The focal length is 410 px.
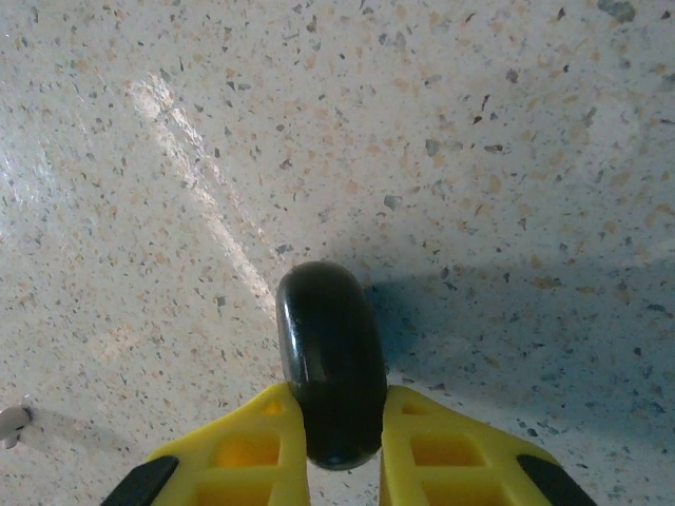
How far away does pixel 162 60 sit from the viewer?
0.12 meters

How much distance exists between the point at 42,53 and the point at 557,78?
156mm

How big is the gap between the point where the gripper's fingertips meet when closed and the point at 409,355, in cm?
3.4

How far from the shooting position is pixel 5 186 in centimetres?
16.2

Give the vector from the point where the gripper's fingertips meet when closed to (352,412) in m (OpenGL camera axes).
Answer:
(0.001, 0.004, 0.012)

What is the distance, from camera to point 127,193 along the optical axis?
0.14 m

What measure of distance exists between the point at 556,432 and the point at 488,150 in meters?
0.08

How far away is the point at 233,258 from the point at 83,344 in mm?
91

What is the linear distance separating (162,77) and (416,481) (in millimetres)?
125

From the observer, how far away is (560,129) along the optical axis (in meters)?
0.09

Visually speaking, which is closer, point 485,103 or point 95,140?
point 485,103

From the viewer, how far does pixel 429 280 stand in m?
0.11

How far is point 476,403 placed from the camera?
0.12m

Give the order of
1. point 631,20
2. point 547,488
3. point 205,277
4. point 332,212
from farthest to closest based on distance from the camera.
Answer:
point 205,277 > point 332,212 > point 631,20 > point 547,488

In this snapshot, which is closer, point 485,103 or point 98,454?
point 485,103

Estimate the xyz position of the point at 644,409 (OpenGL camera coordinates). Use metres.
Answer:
(0.076, -0.038, -0.101)

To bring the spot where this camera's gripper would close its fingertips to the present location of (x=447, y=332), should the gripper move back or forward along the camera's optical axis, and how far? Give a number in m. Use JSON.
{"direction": "forward", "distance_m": 0.021}

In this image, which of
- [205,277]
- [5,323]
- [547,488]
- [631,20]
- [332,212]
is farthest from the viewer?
[5,323]

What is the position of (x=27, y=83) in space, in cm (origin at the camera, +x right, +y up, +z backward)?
(-10.8, 6.0, -14.2)

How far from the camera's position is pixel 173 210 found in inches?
5.33

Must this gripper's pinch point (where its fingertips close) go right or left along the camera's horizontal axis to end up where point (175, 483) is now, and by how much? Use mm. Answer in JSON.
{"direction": "left", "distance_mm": 24}

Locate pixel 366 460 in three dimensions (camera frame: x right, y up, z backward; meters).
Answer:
(0.006, -0.043, -0.086)

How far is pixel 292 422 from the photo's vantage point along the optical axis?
74 millimetres

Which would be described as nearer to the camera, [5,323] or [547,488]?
[547,488]

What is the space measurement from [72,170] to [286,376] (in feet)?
0.38

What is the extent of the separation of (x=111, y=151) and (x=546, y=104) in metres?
0.13

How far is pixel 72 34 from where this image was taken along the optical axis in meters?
0.13
